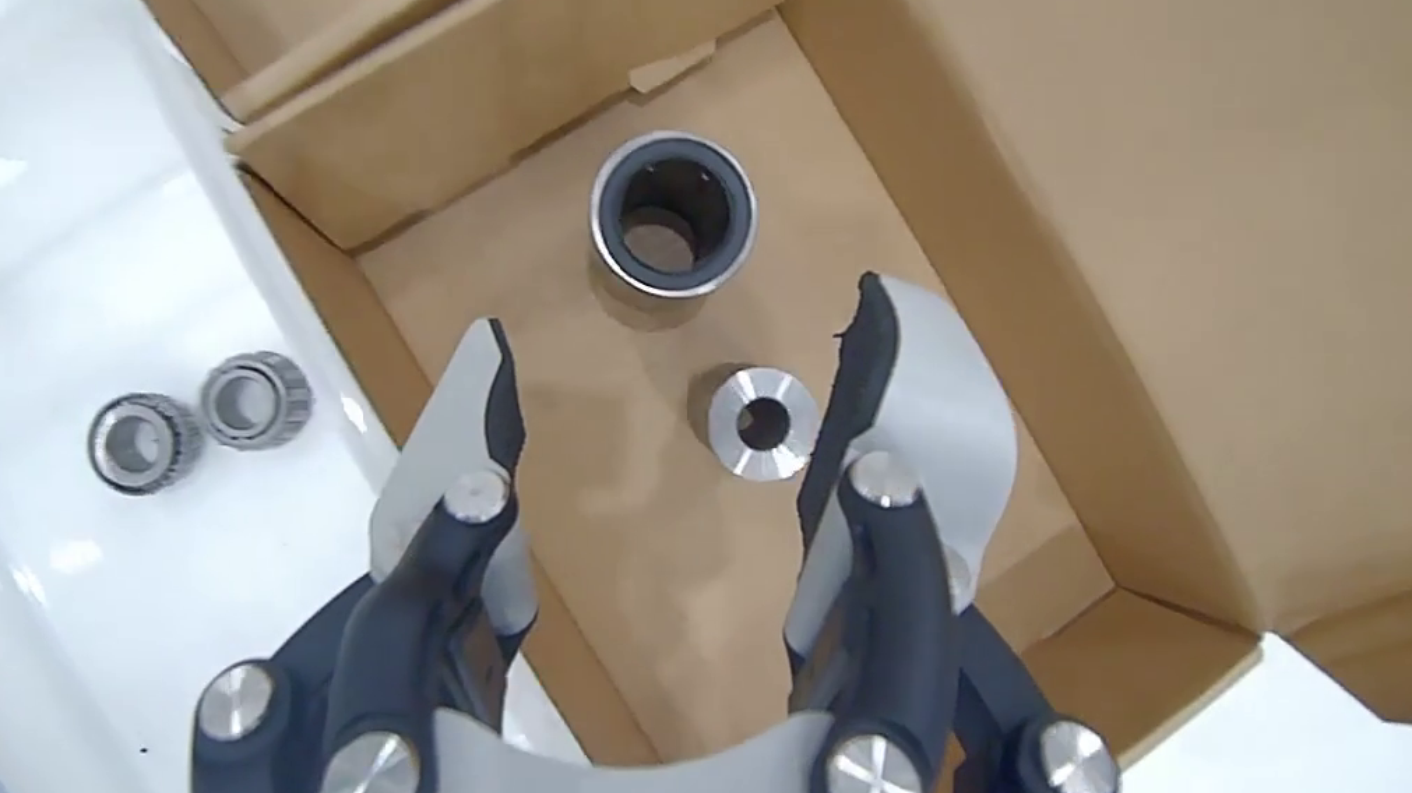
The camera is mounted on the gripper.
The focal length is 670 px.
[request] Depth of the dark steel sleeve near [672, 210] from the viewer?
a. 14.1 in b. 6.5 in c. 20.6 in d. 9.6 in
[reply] d
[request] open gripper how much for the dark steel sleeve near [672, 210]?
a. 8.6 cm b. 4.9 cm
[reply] b
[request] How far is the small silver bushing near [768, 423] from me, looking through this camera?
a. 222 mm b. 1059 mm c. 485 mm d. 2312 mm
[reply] a
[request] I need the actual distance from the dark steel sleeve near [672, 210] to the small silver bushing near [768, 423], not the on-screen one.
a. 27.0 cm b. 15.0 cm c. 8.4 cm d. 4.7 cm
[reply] c
